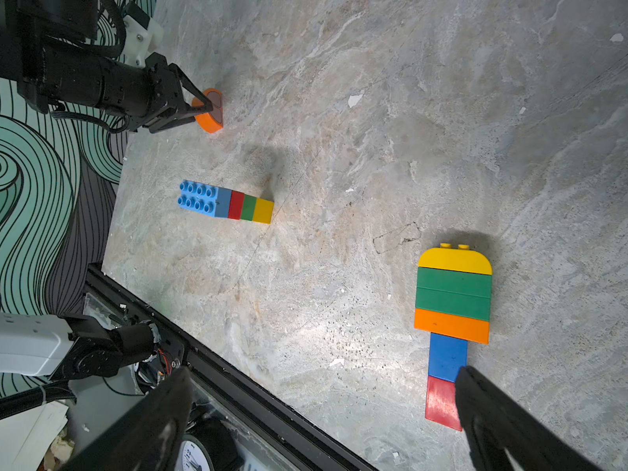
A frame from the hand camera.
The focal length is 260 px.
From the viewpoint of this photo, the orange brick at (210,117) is 0.447 metres away.
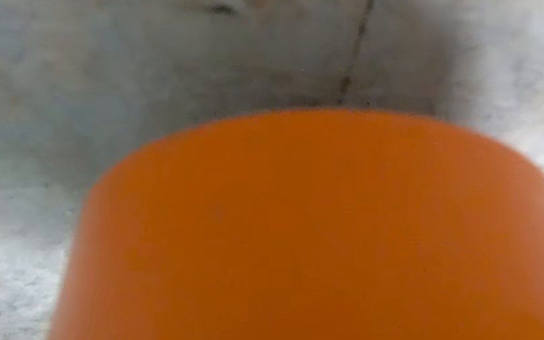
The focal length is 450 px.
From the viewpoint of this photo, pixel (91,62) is 0.058 metres away.
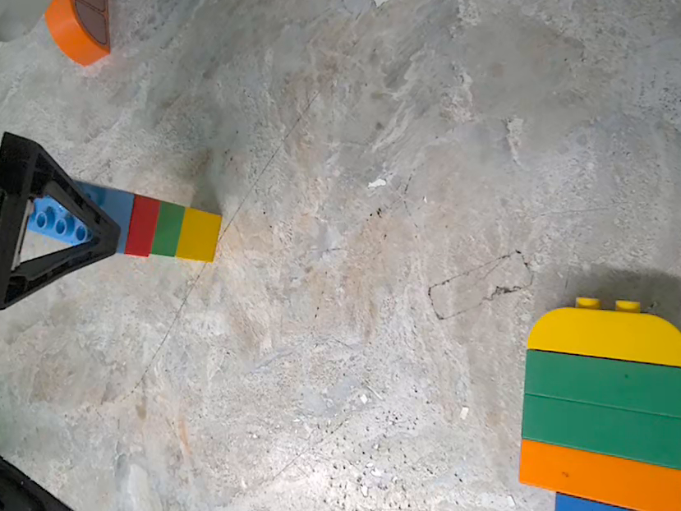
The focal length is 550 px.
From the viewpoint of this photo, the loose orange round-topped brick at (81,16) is 0.431 metres away.
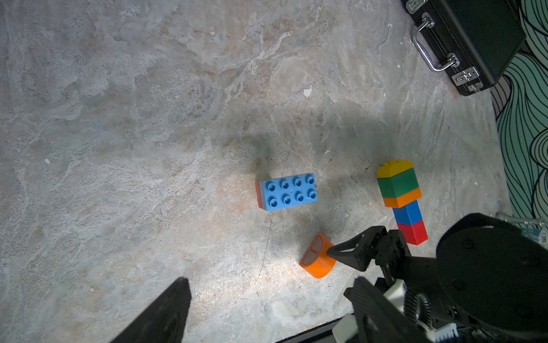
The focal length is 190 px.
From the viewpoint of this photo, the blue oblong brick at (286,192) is 0.217 metres away.
